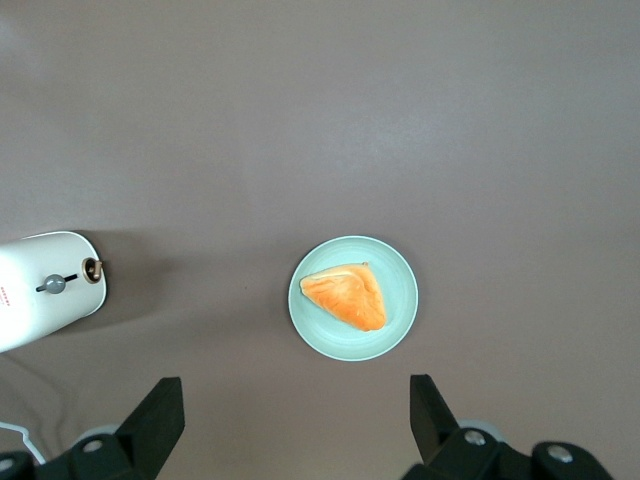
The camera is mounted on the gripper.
(1) How distant is the spot at pixel (58, 78) from the spot at pixel (354, 120)? Report lengths in m. Roughly is fine.
Solution: 0.44 m
(2) What is the distance between the spot at pixel (305, 360) and the spot at pixel (331, 27), measured point to point? Report lengths in m. Roughly is fine.
Solution: 0.51 m
(3) The spot at pixel (365, 351) and the spot at pixel (521, 79): distance? Report lengths in m. Roughly is fine.
Solution: 0.48 m
(4) Looking at this photo, what's the depth of the spot at pixel (521, 79)? Report lengths in m. Roughly is fine.
Solution: 0.58 m
(5) Is the separation between the spot at pixel (331, 27) and the camera under 0.4 m?
Solution: Nope
(6) Estimate the camera's range to the spot at pixel (305, 360). Report lengths in m. Roughly is fine.
Solution: 0.63 m
